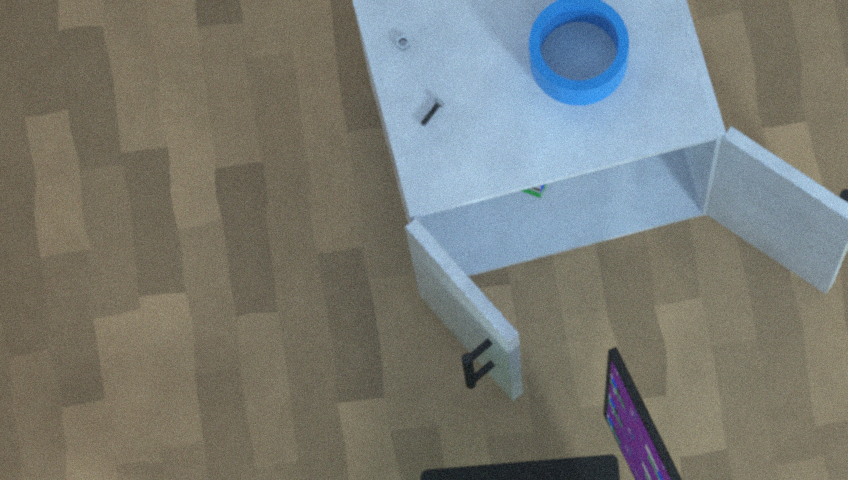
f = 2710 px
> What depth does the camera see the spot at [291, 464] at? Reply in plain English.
The camera is 9.4ft from the spot at [291, 464].
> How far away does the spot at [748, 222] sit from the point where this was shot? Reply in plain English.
The camera is 9.3ft from the spot at [748, 222].
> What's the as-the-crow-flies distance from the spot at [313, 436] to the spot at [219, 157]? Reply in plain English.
approx 1.1ft
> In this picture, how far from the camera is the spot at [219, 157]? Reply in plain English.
Looks like 9.7ft.
